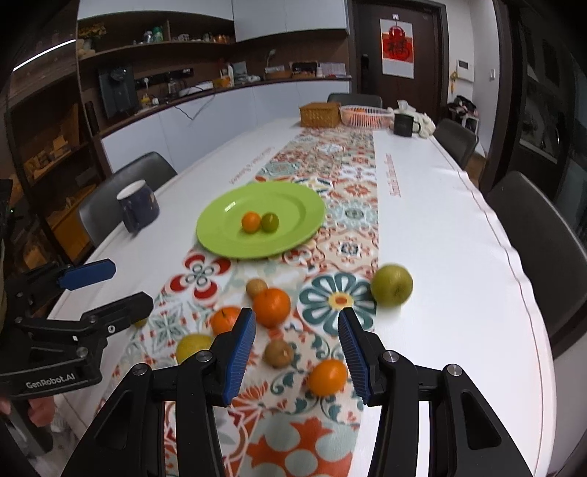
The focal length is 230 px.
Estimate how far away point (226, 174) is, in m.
0.564
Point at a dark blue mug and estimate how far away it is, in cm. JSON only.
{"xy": [138, 211], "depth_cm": 38.7}
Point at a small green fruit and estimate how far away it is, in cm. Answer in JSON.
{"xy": [270, 222], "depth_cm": 33.9}
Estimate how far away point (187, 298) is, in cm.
27.4
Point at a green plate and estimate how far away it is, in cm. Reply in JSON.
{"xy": [294, 206], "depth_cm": 39.9}
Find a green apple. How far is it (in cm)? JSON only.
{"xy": [392, 285], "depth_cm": 21.9}
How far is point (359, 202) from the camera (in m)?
0.407
